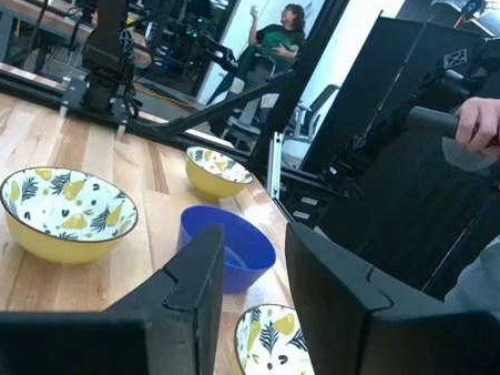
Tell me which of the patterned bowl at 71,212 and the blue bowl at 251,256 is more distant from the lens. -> blue bowl
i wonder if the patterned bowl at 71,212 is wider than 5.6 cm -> yes
